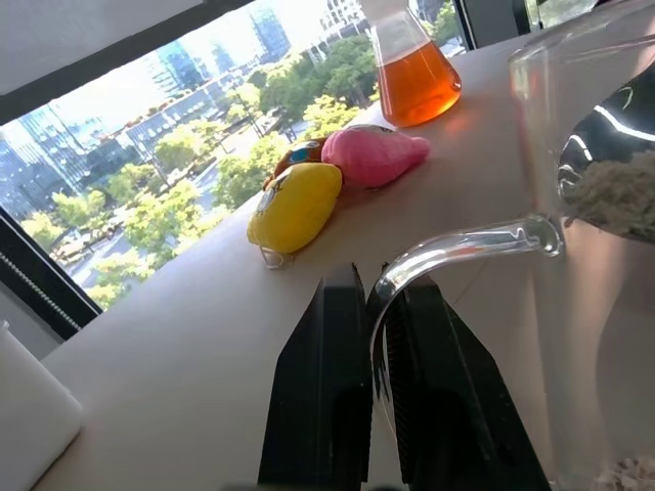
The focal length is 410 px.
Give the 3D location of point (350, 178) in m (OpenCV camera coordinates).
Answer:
(0.014, -0.060, 0.381)

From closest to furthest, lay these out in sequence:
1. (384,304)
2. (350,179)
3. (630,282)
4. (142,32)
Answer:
(384,304) → (630,282) → (350,179) → (142,32)

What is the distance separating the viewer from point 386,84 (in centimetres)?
46.8

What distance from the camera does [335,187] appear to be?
14.24 inches

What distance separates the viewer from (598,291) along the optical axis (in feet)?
0.529

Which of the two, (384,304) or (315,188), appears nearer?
(384,304)

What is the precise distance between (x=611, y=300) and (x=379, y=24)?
38.5 cm

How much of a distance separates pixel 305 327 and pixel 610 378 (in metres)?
0.120

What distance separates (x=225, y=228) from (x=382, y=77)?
260 mm

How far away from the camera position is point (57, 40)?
1.759ft

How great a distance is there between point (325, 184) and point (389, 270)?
281mm

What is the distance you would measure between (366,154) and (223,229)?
0.761ft

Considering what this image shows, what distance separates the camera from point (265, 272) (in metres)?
0.355

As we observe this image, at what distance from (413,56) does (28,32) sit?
49.0cm

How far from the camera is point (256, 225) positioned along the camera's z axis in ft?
1.166

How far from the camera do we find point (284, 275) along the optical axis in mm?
335

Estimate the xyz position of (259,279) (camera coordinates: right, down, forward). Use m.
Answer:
(-0.065, 0.032, 0.349)

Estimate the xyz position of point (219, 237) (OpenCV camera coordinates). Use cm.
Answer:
(-14.0, -0.6, 49.4)

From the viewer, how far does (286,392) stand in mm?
62

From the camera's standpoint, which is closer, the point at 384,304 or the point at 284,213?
the point at 384,304

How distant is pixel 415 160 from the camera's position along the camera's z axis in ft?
1.242

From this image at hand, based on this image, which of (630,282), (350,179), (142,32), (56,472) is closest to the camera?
(630,282)

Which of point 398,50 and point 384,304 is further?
point 398,50
